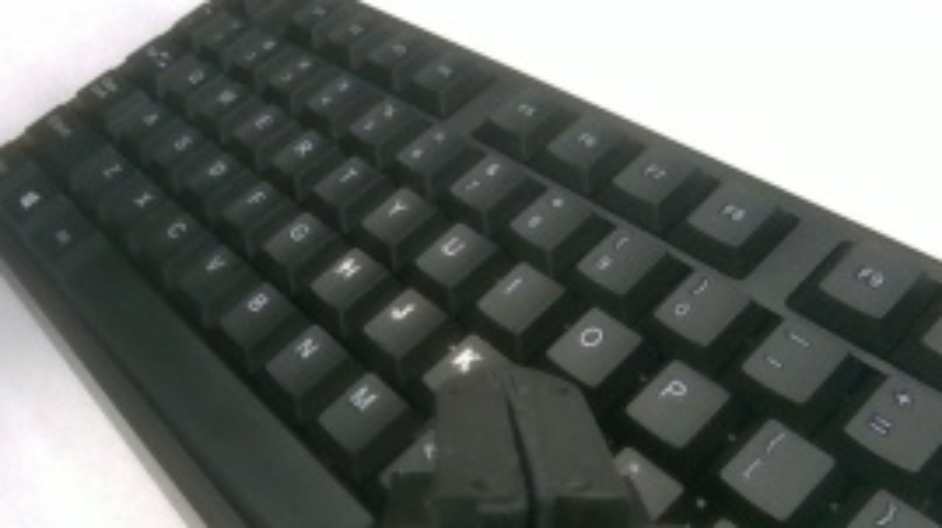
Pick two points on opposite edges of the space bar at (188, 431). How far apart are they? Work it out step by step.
Real size ≈ 2.3 cm
Endpoints: (160, 459), (241, 381)
Size in the image = √((241 − 160)² + (459 − 381)²) = 112 px
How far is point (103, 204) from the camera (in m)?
0.201
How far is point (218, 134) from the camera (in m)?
0.206
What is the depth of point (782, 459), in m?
0.121
